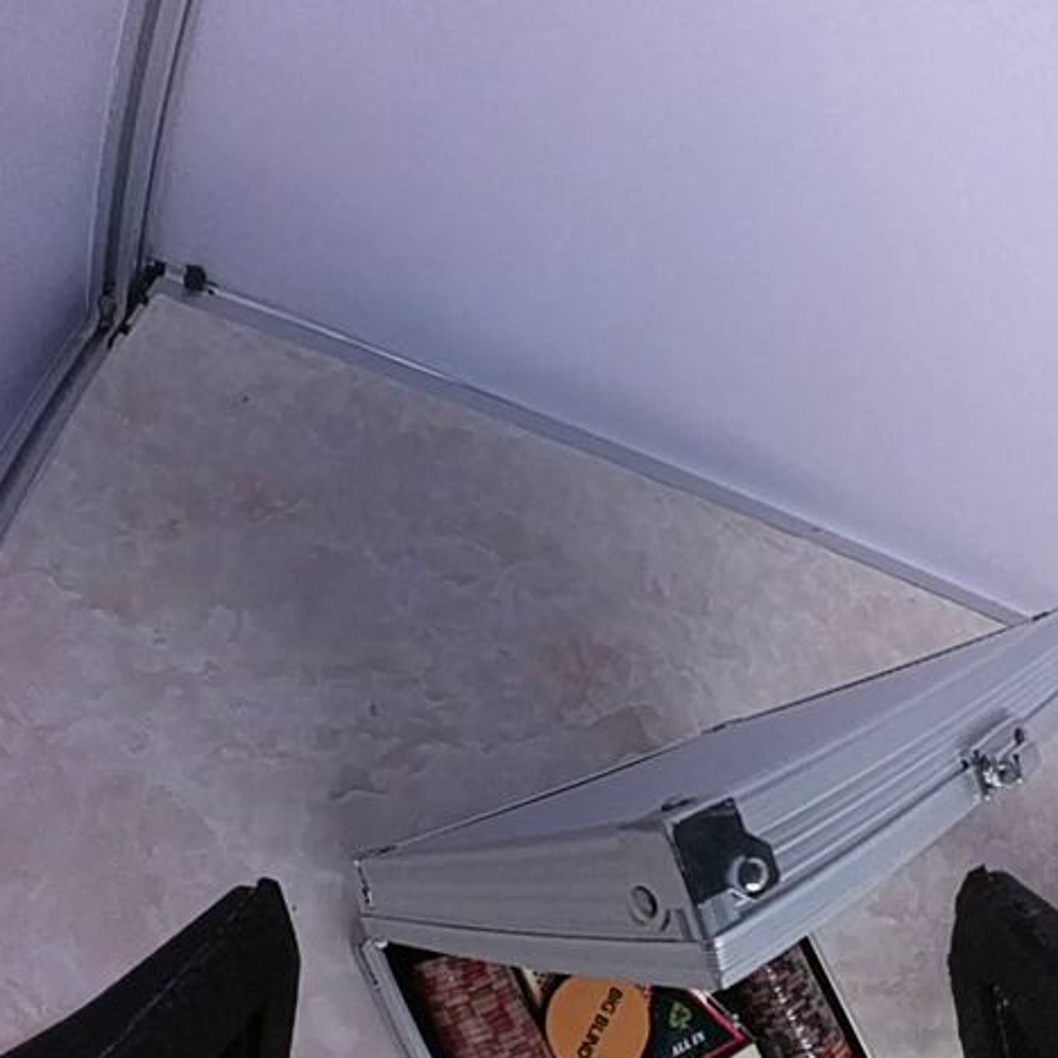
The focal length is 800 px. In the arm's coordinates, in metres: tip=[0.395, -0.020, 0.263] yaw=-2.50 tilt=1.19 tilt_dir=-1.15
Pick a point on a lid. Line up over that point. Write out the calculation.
Lid: pixel (789, 787)
Going straight down, the gripper lands at: (314, 1019)
Gap right in the picture ≈ 0.043 m
Gap up in the picture ≈ 0.032 m
Picture right, in the arm's axes = (cos(yaw), sin(yaw)) = (cos(-2.50), sin(-2.50)) = (-0.801, -0.598)
Picture up, in the arm's axes = (-sin(yaw), cos(yaw)) = (0.598, -0.801)
Move = gap right * picture right + gap up * picture up = 0.043 * (-0.801, -0.598) + 0.032 * (0.598, -0.801) = (-0.015, -0.051) m
Goal = tip + move = (0.395, -0.020) + (-0.015, -0.051) = (0.380, -0.071) m
Distance to move = sqrt((-0.015)^2 + (-0.051)^2) = 0.053 m
Lined up to begin with (within 0.02 m)? 0.053 >= 0.02, so no
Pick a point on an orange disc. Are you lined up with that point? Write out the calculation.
Orange disc: pixel (596, 1025)
Going straight down, the gripper lands at: (314, 1019)
Gap right in the picture ≈ 0.111 m
Gap up in the picture ≈ 0.007 m
Picture right, in the arm's axes = (cos(yaw), sin(yaw)) = (cos(-2.50), sin(-2.50)) = (-0.801, -0.598)
Picture up, in the arm's axes = (-sin(yaw), cos(yaw)) = (0.598, -0.801)
Move = gap right * picture right + gap up * picture up = 0.111 * (-0.801, -0.598) + 0.007 * (0.598, -0.801) = (-0.085, -0.072) m
Goal = tip + move = (0.395, -0.020) + (-0.085, -0.072) = (0.310, -0.092) m
Distance to move = sqrt((-0.085)^2 + (-0.072)^2) = 0.111 m
Lined up (within 0.02 m)? 0.111 >= 0.02, so no
